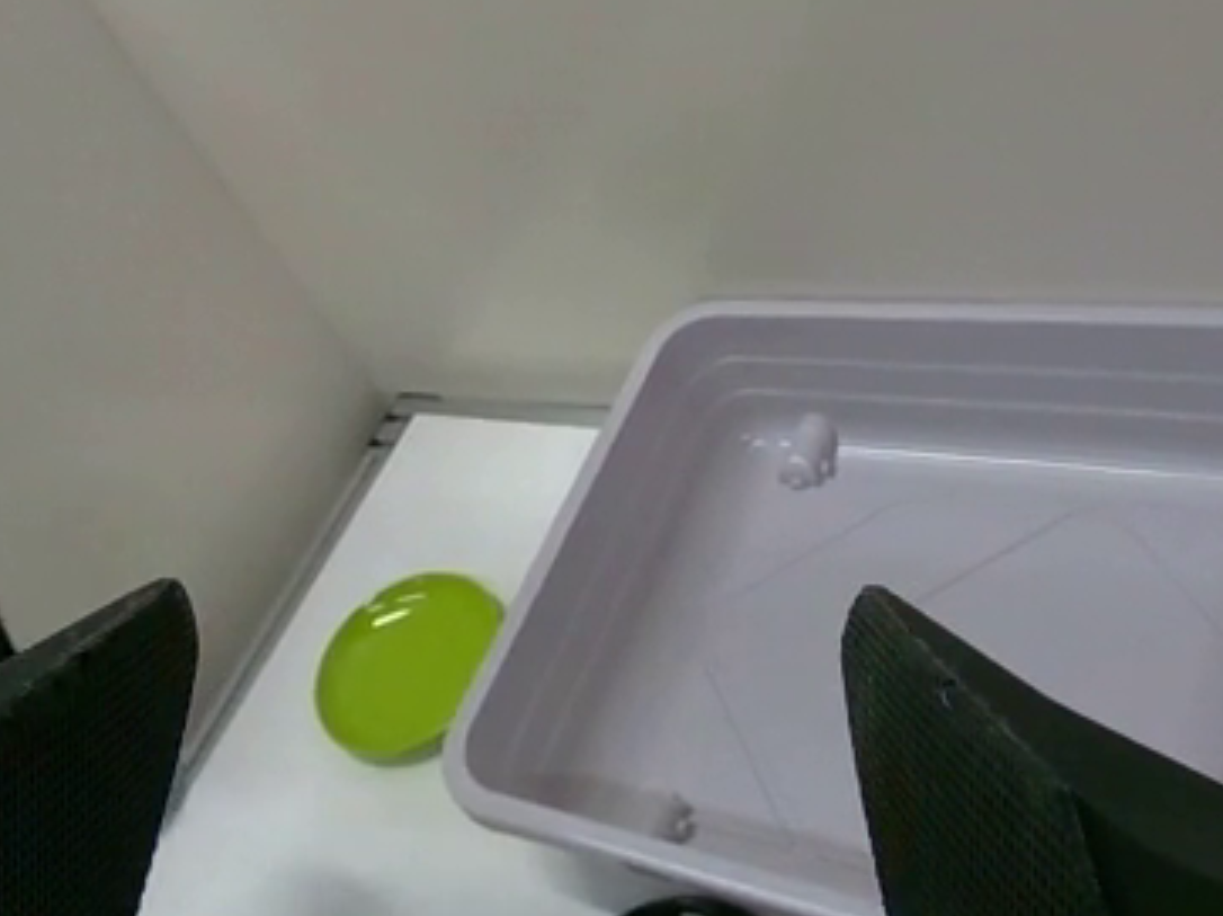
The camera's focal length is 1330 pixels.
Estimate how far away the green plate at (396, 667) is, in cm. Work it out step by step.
Actual span ≈ 14.5 cm
Edges: (355, 751), (445, 573)
Apparent span = √((445 − 355)² + (751 − 573)²) = 199 px
Distance from the camera = focal length × actual span ÷ apparent span = 1330 × 14.5 ÷ 199 = 96.9 cm
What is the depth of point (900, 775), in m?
0.122
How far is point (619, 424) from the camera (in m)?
0.882
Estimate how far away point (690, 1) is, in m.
0.731
